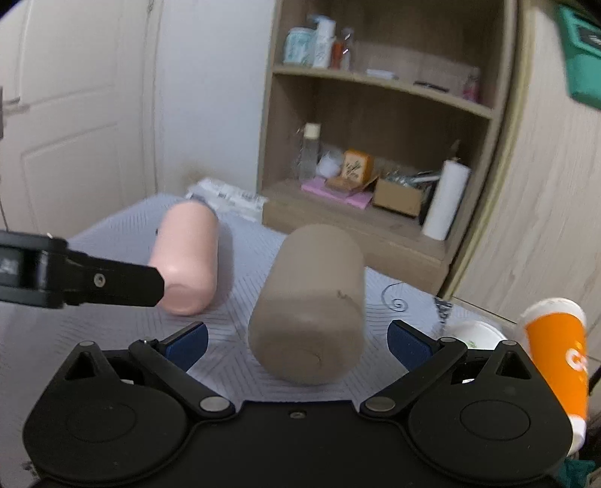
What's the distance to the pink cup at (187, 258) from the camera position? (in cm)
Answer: Approximately 19.8 cm
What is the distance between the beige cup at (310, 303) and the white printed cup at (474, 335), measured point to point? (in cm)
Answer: Approximately 11.9 cm
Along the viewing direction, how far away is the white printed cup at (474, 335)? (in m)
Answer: Approximately 0.160 m
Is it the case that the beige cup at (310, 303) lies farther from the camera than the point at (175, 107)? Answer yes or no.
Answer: No
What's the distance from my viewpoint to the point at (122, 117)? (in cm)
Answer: Approximately 96.6 cm
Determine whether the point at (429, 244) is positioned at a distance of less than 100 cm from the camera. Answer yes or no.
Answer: Yes
